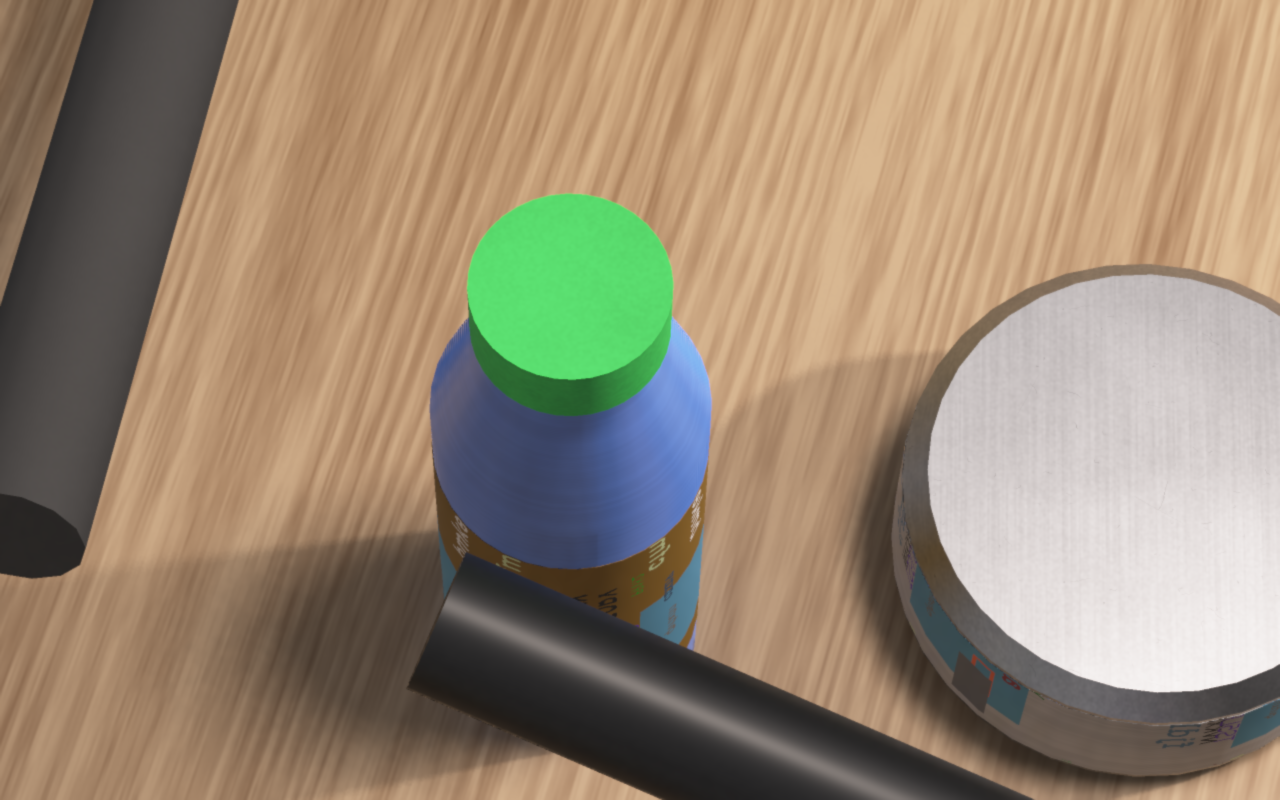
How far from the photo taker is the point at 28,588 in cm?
74.1

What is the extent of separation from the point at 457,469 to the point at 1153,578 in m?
0.13

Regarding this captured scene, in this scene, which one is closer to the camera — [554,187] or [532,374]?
[532,374]

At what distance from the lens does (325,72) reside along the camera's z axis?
78.4 cm

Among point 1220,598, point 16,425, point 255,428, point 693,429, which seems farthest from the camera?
point 255,428

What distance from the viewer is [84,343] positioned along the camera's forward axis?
60.7cm

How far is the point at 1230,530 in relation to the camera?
2.332 feet

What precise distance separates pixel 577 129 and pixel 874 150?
0.06 m

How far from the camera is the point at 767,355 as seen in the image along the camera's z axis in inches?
29.98

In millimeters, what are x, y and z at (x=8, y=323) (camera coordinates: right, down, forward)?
(-91, -11, 610)

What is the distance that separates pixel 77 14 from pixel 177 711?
140mm

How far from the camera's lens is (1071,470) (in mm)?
715

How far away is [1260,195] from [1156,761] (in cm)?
11.8

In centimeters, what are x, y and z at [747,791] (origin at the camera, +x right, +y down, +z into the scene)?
(1.6, 5.6, 60.8)

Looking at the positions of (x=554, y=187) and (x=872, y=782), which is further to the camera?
(x=554, y=187)

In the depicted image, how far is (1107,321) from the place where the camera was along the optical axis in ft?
2.38

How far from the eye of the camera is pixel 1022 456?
716mm
